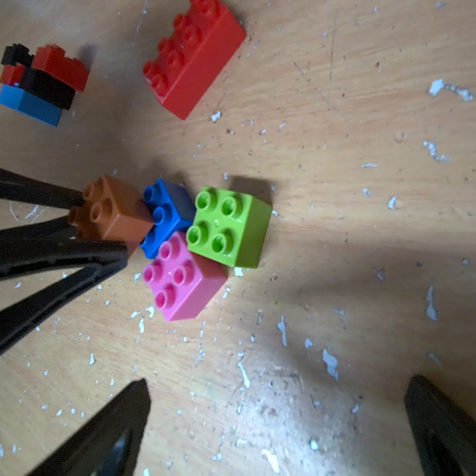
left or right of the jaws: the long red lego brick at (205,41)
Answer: Left.
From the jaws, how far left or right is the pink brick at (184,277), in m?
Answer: Left by 0.043m.
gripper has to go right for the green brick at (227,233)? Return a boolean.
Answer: False
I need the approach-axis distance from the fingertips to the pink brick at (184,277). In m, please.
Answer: 0.049m.
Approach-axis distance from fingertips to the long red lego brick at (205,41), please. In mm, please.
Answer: 122mm.
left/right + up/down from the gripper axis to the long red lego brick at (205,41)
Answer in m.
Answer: Left by 0.038m / up by 0.113m.
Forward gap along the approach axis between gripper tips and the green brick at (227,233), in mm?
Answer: 49mm.
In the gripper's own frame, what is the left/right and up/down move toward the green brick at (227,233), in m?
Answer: Left by 0.020m / up by 0.035m.
